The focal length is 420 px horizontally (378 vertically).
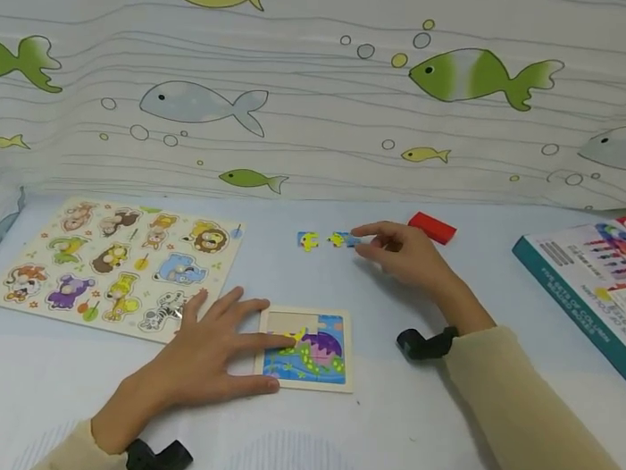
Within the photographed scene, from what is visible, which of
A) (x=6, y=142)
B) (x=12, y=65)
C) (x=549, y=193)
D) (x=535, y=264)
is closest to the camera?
(x=12, y=65)

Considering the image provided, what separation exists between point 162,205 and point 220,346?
300 mm

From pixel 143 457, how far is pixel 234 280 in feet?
0.807

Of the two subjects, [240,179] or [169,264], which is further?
[240,179]

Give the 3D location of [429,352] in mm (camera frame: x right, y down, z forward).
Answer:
(125, 143, 482)

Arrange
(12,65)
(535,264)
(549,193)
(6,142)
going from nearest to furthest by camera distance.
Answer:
(12,65) < (6,142) < (535,264) < (549,193)

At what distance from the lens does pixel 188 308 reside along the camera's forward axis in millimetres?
485

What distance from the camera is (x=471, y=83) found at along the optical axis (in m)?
0.540

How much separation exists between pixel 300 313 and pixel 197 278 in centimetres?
14.3

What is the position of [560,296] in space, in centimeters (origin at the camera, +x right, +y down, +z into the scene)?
(30.2, 8.5, 56.6)

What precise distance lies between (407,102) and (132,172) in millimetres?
407

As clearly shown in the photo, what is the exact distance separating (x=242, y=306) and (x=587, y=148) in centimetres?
52.1

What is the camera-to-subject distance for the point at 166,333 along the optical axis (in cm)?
48.2

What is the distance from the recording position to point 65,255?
1.776 ft

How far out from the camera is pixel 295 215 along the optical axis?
25.37 inches

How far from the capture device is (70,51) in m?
0.444

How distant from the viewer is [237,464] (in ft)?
1.305

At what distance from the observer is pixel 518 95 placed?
559 millimetres

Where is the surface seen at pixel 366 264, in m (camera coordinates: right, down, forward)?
(0.071, 0.044, 0.584)

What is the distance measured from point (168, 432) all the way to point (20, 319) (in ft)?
0.816

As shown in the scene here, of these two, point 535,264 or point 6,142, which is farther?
point 535,264

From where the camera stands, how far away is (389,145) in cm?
60.0
